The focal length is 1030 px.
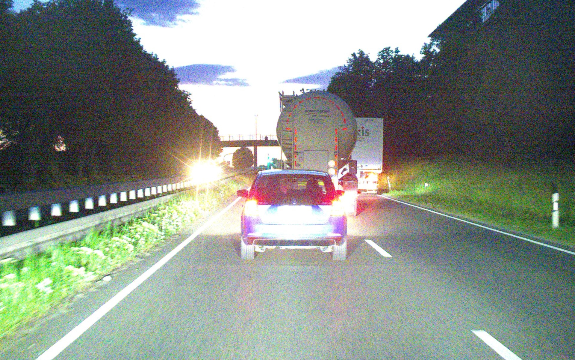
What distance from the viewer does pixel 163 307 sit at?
35.9ft

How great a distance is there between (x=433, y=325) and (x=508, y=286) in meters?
3.69

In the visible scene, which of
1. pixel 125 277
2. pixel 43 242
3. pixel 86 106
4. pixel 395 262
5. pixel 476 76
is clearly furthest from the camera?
pixel 86 106

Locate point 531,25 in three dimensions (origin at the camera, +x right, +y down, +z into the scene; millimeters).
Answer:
(11843, -7169, 49358)

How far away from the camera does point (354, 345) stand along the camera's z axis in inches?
343

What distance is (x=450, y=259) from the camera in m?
17.1

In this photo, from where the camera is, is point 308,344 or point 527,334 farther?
point 527,334

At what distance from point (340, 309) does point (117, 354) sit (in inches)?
129

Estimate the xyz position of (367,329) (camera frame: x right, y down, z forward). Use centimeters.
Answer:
(77, 143, 966)

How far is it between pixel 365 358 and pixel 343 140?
21965 millimetres

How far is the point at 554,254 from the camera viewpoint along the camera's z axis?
60.3 ft

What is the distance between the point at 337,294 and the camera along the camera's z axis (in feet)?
40.0

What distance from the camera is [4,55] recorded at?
49.8 m

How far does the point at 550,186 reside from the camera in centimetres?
3318

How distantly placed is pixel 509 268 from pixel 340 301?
5105mm

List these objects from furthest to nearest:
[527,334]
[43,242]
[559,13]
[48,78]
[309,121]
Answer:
[48,78] → [559,13] → [309,121] → [43,242] → [527,334]

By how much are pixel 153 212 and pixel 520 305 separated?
37.9ft

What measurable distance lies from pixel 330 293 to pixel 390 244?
7.87 m

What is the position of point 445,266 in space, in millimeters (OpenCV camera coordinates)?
(2465, 1380, 15864)

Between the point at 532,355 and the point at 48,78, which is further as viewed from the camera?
the point at 48,78

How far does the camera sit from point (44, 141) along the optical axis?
69152mm

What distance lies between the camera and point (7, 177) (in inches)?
2473

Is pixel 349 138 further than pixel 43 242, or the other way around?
pixel 349 138
